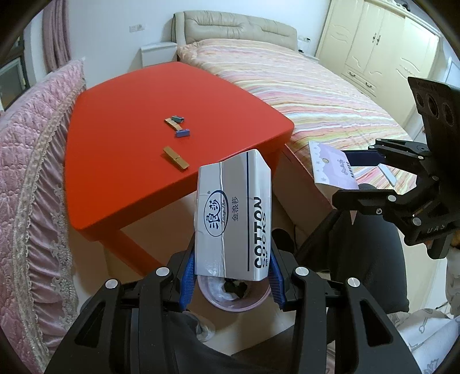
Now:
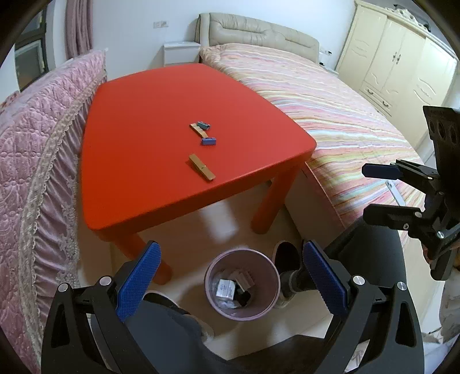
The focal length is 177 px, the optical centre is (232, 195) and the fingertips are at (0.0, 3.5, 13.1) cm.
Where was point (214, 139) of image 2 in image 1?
[188, 130]
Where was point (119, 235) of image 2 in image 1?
[104, 233]
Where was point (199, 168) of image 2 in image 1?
[173, 159]
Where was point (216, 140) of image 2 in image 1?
[189, 131]
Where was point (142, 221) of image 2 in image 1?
[122, 215]
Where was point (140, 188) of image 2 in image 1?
[118, 185]
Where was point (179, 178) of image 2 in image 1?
[155, 170]
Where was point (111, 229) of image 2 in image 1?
[94, 227]
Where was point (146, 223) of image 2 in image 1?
[127, 218]
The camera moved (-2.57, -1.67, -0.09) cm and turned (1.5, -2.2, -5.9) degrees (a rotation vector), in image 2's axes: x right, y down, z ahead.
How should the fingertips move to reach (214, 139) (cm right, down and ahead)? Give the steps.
Match in image 1: (188, 130)
Lens distortion: too large to triangulate
Estimated depth ≈ 32.1 cm
Right of the camera ≈ -3.2 cm
Down from the camera ≈ -10.5 cm
From the fingertips = (right, down, depth) − fingertips = (-3.2, -10.5, 32.1) − (0.0, 3.5, 13.1) = (-3.2, -14.0, 19.0) cm
Between the fingers? no
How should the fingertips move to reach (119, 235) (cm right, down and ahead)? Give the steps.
Match in image 1: (104, 233)
Lens distortion: too large to triangulate
Estimated depth ≈ 23.0 cm
Right of the camera ≈ -17.4 cm
Down from the camera ≈ 6.2 cm
From the fingertips = (right, down, depth) − fingertips = (-17.4, 6.2, 23.0) − (0.0, 3.5, 13.1) = (-17.4, 2.7, 9.9) cm
Between the fingers? no
